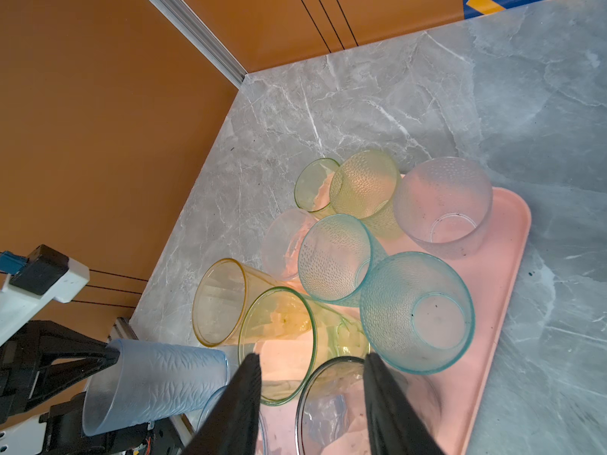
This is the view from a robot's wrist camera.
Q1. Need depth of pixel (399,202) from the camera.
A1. 23.1 cm

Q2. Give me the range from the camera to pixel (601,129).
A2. 23.7 cm

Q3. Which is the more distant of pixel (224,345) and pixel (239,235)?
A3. Pixel (239,235)

